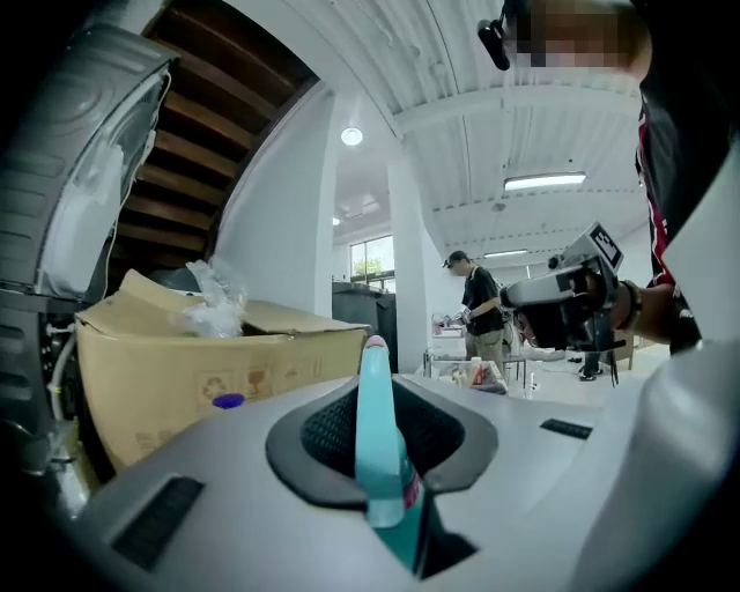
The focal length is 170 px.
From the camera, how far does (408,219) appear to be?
142.3 centimetres

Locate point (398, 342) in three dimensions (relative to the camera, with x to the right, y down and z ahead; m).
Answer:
(0.217, 0.394, 1.348)

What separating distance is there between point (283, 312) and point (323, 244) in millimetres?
332

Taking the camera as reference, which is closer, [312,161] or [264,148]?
[312,161]

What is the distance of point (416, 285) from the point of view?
132.5cm

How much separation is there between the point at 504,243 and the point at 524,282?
518.7cm

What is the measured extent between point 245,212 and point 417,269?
1.47m

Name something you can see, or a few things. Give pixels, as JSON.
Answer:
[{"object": "bottle", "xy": [376, 430]}, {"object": "person", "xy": [482, 311]}]

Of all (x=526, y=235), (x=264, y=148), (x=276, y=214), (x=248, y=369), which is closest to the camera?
(x=248, y=369)

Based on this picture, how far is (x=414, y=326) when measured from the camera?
1.30m

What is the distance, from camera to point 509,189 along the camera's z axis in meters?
1.65

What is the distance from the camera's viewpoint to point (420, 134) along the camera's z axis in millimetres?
1425

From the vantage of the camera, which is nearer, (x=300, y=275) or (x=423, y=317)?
(x=300, y=275)

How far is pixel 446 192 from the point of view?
7.853 ft

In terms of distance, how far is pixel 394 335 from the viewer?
1.50m

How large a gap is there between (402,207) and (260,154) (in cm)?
148.0

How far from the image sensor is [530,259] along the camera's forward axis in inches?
156.77

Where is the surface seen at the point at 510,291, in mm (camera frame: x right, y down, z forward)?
(138, -2, 146)
